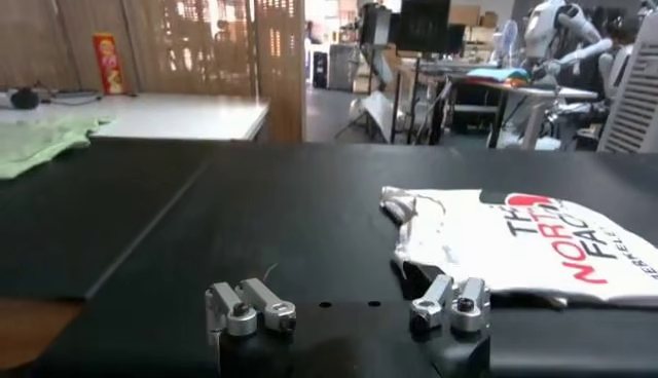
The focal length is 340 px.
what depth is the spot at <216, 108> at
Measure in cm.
109
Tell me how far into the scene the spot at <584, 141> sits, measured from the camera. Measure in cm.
290
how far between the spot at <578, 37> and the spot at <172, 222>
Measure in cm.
328
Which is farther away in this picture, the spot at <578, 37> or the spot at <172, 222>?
spot at <578, 37>
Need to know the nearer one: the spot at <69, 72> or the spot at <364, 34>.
spot at <69, 72>
